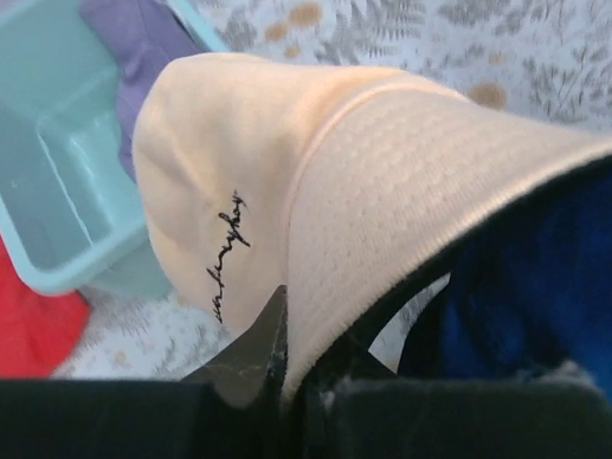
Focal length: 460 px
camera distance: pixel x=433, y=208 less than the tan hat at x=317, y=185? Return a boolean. true
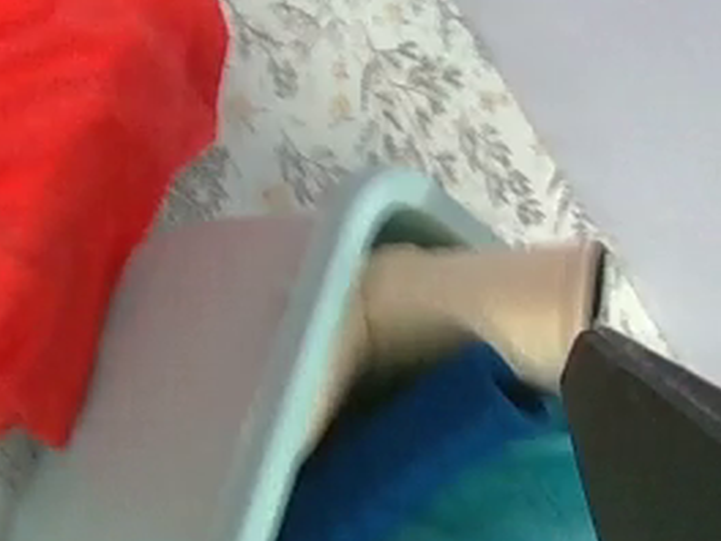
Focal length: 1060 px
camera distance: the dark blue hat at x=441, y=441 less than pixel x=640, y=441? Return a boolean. false
